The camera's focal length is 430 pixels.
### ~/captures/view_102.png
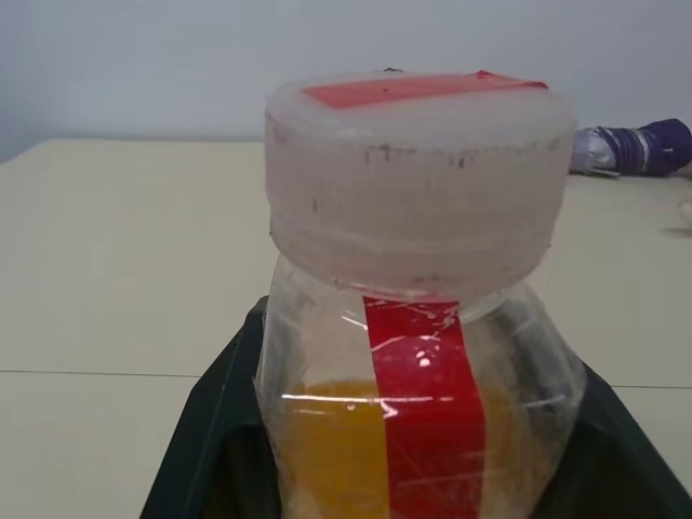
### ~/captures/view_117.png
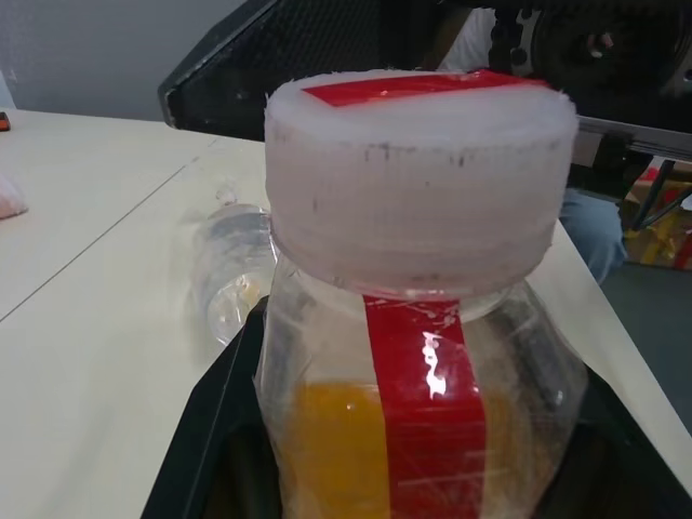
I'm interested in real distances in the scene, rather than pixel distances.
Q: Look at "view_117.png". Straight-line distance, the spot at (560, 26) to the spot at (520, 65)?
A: My estimate is 12 mm.
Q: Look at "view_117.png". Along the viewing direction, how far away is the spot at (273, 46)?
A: About 80 mm.
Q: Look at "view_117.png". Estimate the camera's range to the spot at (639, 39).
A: Somewhere near 95 mm.
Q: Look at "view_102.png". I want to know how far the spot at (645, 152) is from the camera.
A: I'd estimate 445 mm.
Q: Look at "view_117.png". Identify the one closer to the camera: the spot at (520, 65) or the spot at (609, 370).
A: The spot at (520, 65), I think.
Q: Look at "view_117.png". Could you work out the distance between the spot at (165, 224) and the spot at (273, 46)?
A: Roughly 331 mm.
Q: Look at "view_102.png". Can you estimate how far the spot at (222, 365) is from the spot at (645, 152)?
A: Best guess: 521 mm.
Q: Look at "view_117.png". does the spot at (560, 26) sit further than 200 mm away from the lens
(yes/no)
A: no
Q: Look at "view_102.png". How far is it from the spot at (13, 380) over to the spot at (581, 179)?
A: Straight line: 513 mm.
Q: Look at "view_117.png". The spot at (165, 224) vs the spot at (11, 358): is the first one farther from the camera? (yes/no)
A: yes
